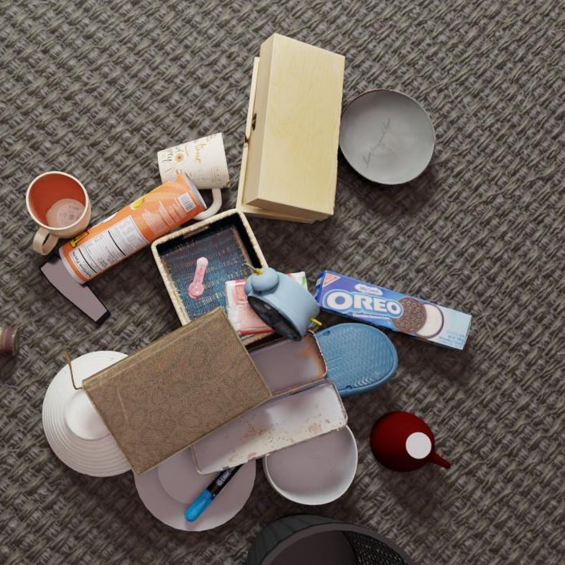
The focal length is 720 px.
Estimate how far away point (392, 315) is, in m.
1.031
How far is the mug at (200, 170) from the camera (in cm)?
107.2
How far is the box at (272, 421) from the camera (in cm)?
99.1
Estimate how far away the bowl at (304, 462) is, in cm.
102.0
